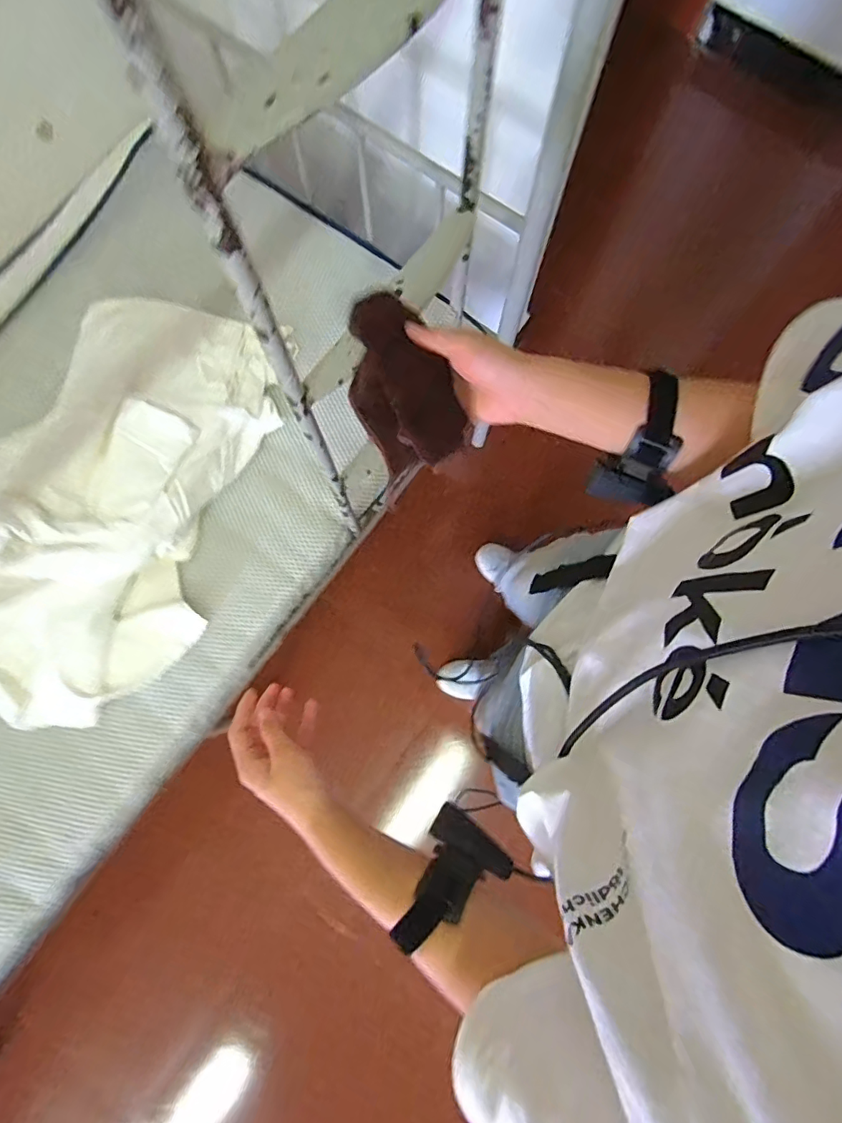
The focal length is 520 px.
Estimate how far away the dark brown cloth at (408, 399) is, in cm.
44.9
